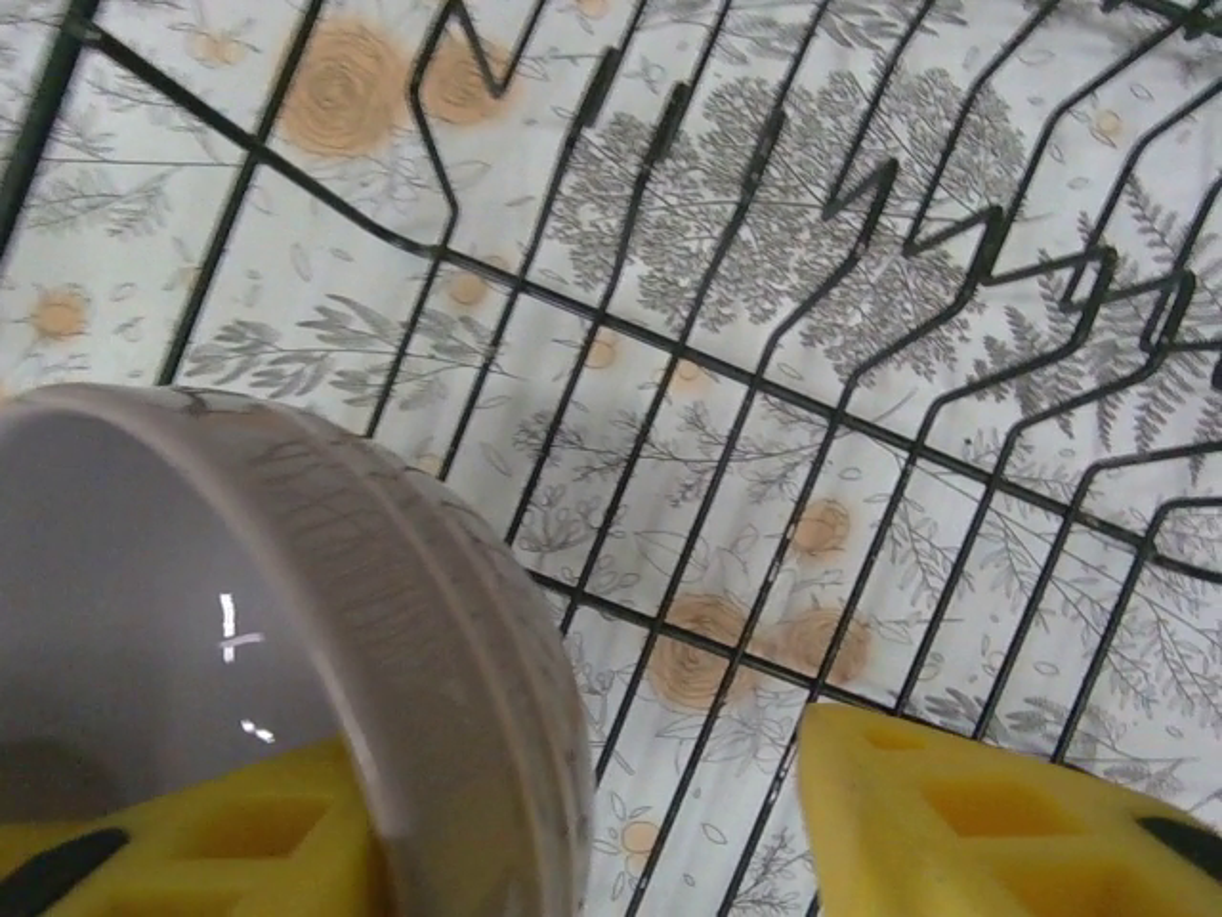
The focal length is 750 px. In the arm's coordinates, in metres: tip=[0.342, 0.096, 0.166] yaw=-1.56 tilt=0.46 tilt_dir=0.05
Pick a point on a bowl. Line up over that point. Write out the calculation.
Bowl: pixel (235, 587)
Where the gripper would land: (627, 574)
Offset right in the picture: about -0.070 m
Offset up in the picture: about 0.014 m
Picture right, in the arm's axes = (cos(yaw), sin(yaw)) = (cos(-1.56), sin(-1.56)) = (0.011, -1.000)
Picture up, in the arm's axes = (-sin(yaw), cos(yaw)) = (1.000, 0.011)
Move = offset right * picture right + offset up * picture up = -0.070 * (0.011, -1.000) + 0.014 * (1.000, 0.011) = (0.013, 0.070) m
New position = tip + move = (0.342, 0.096) + (0.013, 0.070) = (0.355, 0.166) m
Length of the move = sqrt(0.013^2 + 0.070^2) = 0.071 m
Lined up before moving (within 0.02 m)? 0.071 >= 0.02, so no
